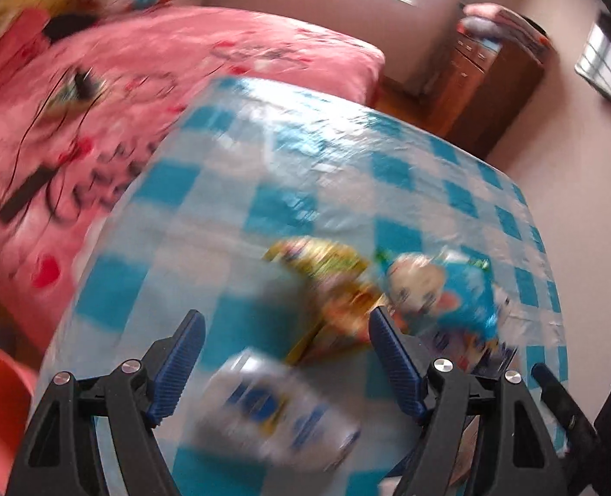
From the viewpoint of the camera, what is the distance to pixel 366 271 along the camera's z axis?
214 millimetres

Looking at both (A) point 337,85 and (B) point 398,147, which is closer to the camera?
(B) point 398,147

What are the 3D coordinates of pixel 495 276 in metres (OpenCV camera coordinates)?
(0.231, 0.035, 0.260)

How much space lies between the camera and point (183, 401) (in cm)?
13.2

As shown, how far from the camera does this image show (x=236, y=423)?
0.134m

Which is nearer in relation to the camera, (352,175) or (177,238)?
(177,238)

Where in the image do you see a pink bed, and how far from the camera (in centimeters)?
[139, 91], 43.7 centimeters

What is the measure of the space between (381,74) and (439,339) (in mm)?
1355

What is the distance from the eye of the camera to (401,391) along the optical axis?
0.254 feet

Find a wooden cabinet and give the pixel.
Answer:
(494, 91)

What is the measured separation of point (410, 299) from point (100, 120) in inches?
23.55

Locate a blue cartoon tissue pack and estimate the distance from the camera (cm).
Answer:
(442,298), 16.8 cm

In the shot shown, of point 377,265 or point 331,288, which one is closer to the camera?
point 331,288

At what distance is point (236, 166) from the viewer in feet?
0.794

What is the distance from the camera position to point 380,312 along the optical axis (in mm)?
111

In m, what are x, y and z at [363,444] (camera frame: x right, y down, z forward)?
(0.043, 0.136, 0.143)

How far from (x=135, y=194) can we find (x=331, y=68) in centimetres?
72.8

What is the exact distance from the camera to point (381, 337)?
0.339 feet

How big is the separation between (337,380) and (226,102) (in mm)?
337

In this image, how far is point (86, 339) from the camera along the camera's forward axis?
12.9 centimetres
